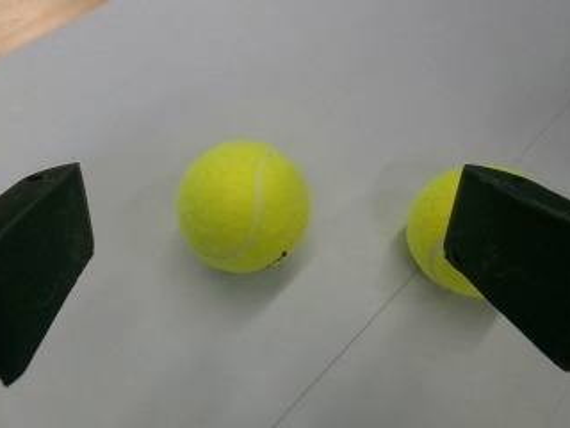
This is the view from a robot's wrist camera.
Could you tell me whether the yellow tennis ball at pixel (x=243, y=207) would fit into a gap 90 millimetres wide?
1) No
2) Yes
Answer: 2
